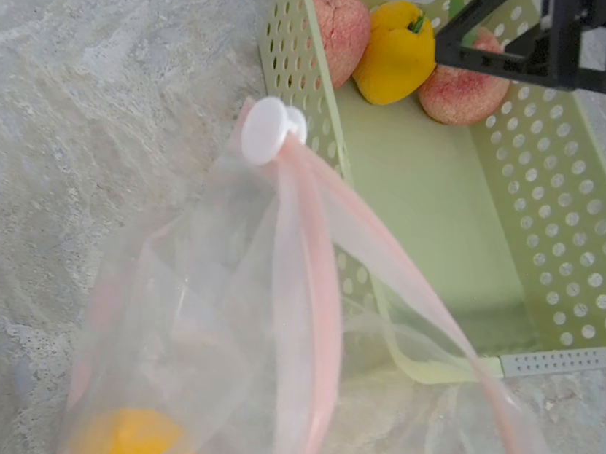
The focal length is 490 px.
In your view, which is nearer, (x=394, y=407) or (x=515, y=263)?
(x=394, y=407)

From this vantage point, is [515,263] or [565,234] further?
[515,263]

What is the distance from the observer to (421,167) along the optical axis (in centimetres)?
43.8

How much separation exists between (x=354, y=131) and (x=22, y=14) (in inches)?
10.03

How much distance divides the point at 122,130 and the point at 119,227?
0.070 meters

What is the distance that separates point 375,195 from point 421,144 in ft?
0.249

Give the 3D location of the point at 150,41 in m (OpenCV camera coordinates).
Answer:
(-0.115, -0.126, 0.371)

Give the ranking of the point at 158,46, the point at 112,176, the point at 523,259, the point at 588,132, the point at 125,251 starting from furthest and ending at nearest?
the point at 523,259
the point at 588,132
the point at 158,46
the point at 112,176
the point at 125,251

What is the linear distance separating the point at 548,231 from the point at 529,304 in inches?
2.13

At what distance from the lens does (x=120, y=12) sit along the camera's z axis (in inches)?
14.59

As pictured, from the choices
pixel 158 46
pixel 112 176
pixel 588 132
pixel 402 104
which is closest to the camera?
pixel 112 176

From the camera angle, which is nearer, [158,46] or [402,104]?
[158,46]

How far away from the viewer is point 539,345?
409 mm

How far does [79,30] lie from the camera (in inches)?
13.62

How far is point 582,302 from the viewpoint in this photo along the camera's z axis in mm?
390

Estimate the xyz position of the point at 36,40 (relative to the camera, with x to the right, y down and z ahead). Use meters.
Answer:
(-0.181, -0.118, 0.327)

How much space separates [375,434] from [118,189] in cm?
22.1

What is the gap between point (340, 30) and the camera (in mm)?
376

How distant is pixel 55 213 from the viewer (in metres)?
0.279

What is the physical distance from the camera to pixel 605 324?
375 millimetres

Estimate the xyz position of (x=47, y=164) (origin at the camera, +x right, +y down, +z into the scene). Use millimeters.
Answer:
(-159, -37, 291)

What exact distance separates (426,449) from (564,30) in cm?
22.8

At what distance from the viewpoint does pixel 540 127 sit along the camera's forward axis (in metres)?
0.434
